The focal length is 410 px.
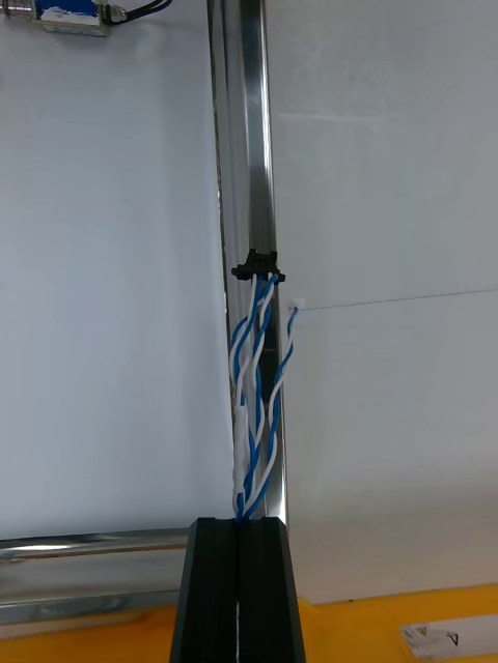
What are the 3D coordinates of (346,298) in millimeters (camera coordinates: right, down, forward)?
(56, -17, 217)

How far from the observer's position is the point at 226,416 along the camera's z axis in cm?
22.2

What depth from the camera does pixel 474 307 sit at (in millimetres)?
221

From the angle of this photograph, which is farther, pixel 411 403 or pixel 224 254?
pixel 411 403

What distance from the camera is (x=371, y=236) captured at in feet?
0.70

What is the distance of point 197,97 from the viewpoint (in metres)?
0.20

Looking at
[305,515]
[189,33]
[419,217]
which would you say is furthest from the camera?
[305,515]

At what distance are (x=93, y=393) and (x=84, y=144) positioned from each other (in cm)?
12.4

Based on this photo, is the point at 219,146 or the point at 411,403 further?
the point at 411,403

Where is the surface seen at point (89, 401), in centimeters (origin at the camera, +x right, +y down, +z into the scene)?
(-8.0, 3.7, 21.6)

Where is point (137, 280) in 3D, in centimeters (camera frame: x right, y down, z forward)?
(-5.2, -2.6, 20.7)

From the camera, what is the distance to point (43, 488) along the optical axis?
223 mm

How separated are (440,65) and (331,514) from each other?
0.808 feet

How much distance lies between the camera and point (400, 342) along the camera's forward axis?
0.22 metres

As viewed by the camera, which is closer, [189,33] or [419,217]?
[189,33]

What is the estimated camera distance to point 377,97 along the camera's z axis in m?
0.20

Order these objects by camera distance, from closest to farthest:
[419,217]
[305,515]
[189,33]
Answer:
[189,33], [419,217], [305,515]

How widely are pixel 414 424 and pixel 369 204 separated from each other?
0.12 m

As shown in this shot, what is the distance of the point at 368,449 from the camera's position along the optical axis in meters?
0.23

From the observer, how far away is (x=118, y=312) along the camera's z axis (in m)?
0.21

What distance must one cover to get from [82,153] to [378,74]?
0.493 ft

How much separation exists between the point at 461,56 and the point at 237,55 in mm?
117

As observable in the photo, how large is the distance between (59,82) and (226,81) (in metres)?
0.08
